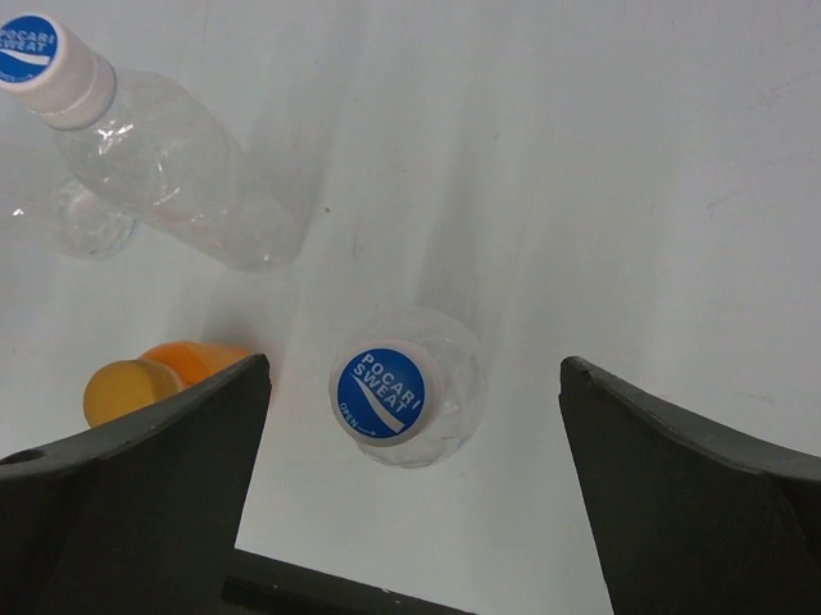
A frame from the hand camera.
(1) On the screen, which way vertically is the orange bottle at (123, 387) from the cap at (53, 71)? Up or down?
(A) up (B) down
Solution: B
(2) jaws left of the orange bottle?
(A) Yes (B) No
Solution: B
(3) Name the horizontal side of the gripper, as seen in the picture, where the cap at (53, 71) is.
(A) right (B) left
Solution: B
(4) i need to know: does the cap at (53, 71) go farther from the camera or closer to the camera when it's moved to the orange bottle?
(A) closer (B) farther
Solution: B
